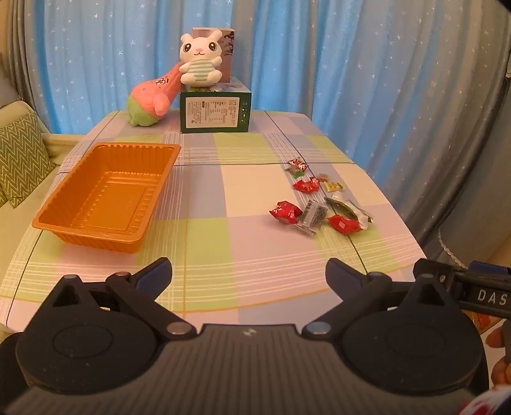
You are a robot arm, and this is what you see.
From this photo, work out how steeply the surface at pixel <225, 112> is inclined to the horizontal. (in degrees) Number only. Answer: 86
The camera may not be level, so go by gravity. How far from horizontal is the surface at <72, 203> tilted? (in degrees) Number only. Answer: 76
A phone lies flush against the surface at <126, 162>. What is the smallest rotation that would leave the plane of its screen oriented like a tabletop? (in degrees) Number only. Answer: 76
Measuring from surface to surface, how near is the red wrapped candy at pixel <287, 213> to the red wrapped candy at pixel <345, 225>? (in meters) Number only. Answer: 0.052
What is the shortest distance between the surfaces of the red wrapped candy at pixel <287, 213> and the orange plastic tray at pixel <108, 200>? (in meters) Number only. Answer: 0.189
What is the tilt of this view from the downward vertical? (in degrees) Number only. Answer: 48
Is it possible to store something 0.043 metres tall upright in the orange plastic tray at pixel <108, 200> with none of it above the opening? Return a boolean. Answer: true
